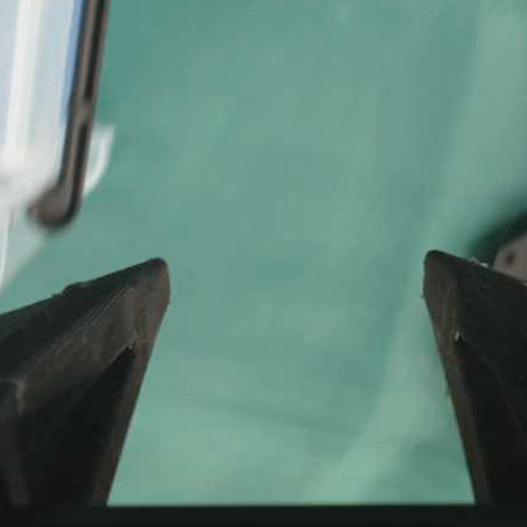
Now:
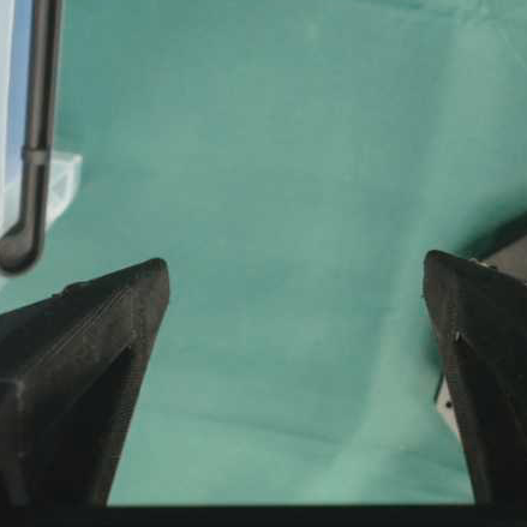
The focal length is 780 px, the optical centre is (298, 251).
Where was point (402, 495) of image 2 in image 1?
[411, 491]
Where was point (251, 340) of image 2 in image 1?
[265, 327]
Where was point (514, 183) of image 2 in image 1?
out of view
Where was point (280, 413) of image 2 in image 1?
[291, 404]
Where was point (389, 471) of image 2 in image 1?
[399, 465]
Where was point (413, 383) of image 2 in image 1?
[426, 375]
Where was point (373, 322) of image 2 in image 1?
[389, 311]
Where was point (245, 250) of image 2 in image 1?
[263, 235]
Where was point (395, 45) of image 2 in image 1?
[421, 31]
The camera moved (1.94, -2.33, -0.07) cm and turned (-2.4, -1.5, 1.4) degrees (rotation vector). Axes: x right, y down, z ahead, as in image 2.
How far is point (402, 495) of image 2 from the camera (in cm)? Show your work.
Same point in image 1: (411, 491)
Lens distortion: small
Corrected for the turn = (411, 491) rotated by (2.4, 1.5, -1.4) degrees = (436, 454)
Shift in y = 454 - 495 = -41 px
Pixels from centre = 454 - 251 = 203 px
Depth = (focal length * move down - pixels from centre * move ahead) / shift = (780 * (-2.33) - 203 * (-0.07)) / (-41) = (-1817.4 - (-14.21)) / (-41) = -1803.19 / (-41) = 44.0 cm
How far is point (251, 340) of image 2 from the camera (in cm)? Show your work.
Same point in image 1: (265, 327)
Lens distortion: small
Corrected for the turn = (265, 327) rotated by (2.4, 1.5, -1.4) degrees = (287, 295)
Shift in y = 295 - 340 = -45 px
Pixels from centre = 295 - 251 = 44 px
Depth = (focal length * move down - pixels from centre * move ahead) / shift = (780 * (-2.33) - 44 * (-0.07)) / (-45) = (-1817.4 - (-3.08)) / (-45) = -1814.32 / (-45) = 40.3 cm
